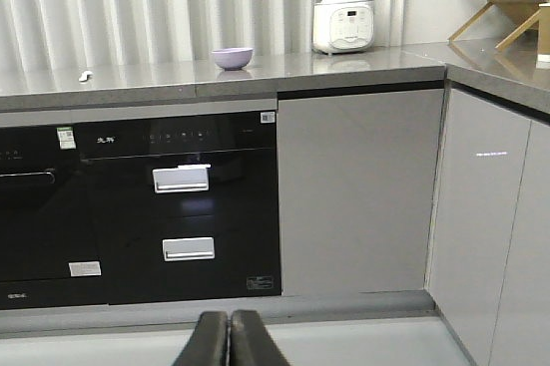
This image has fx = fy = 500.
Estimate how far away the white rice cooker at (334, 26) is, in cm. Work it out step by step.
Physical span ≈ 20.6 cm
Edges: (313, 26), (373, 26)
Apparent span = 373 - 313 = 60 px
Distance from the camera = focal length * physical span / apparent span = 500 * 20.6 / 60 = 171.7 cm
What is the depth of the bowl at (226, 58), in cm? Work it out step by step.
Physical span ≈ 11.7 cm
Edges: (213, 58), (251, 58)
Apparent span = 251 - 213 = 38 px
Distance from the camera = focal length * physical span / apparent span = 500 * 11.7 / 38 = 153.9 cm
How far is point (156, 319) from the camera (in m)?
1.713
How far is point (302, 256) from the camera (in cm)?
159.3
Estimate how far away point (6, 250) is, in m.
1.587
